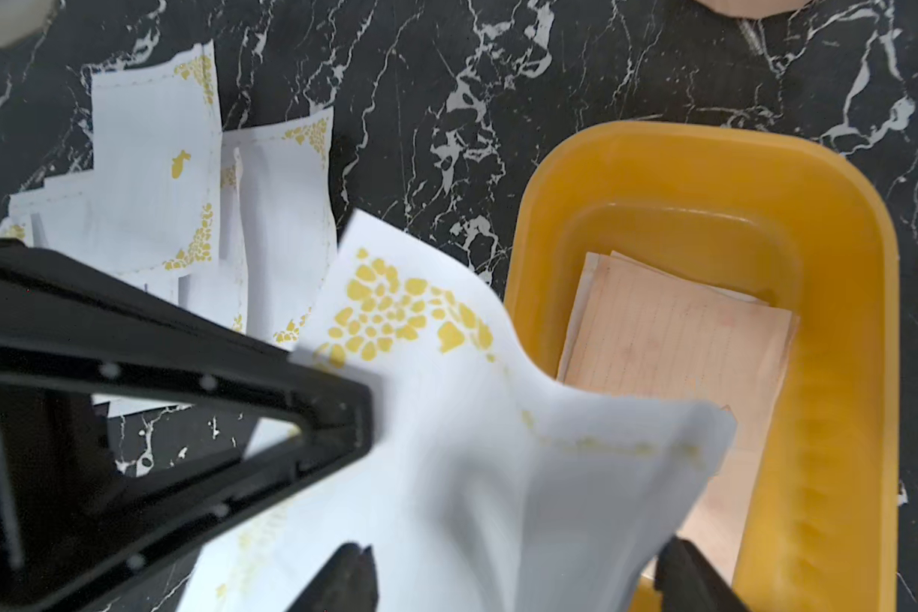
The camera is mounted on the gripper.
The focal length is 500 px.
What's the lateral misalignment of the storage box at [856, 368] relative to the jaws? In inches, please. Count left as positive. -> -5.8
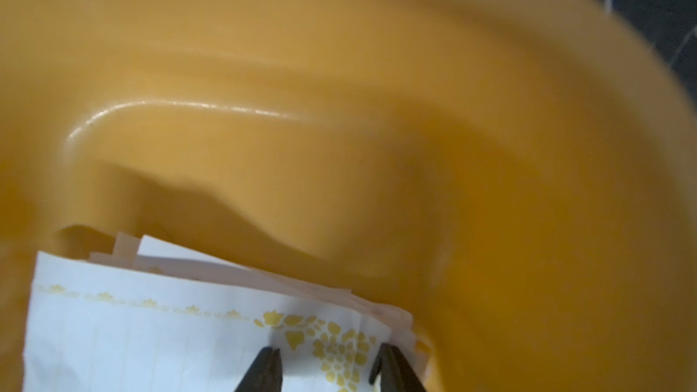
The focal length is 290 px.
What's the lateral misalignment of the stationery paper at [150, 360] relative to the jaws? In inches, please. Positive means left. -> 2.3
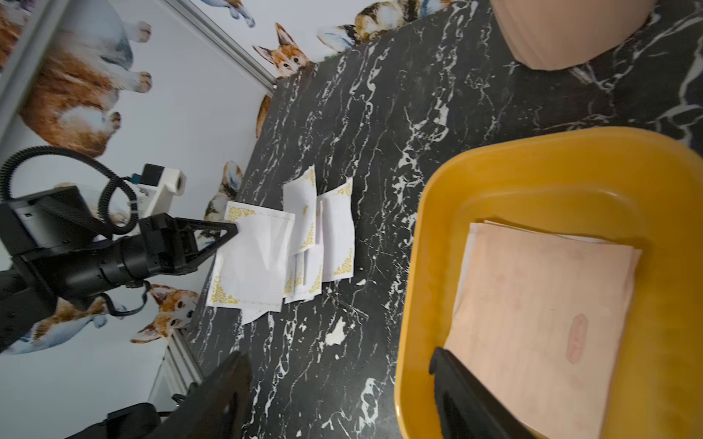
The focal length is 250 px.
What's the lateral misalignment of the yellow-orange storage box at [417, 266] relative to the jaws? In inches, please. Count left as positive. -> -2.7
